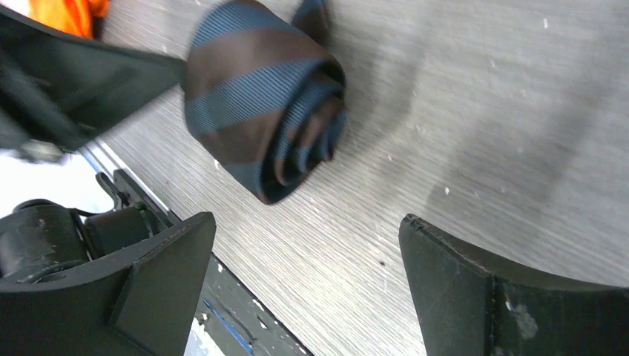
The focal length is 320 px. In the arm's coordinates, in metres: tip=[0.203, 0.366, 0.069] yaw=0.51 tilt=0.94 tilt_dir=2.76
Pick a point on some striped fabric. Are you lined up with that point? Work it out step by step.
Striped fabric: at (265, 83)
Where the gripper would land if lowered straight down: (366, 198)
Error right in the image: about -0.014 m
Error up in the image: about 0.062 m
Image right, in the arm's axes = (cos(yaw), sin(yaw)) = (cos(0.51), sin(0.51)) = (0.873, 0.488)
Image up, in the arm's axes = (-sin(yaw), cos(yaw)) = (-0.488, 0.873)
Move = error right * image right + error up * image up = -0.014 * (0.873, 0.488) + 0.062 * (-0.488, 0.873) = (-0.042, 0.047) m
Target = tip + move = (0.203, 0.366) + (-0.042, 0.047) = (0.161, 0.413) m
Length of the move = sqrt((-0.042)^2 + 0.047^2) = 0.063 m
Lined up (within 0.02 m)? 0.063 >= 0.02, so no
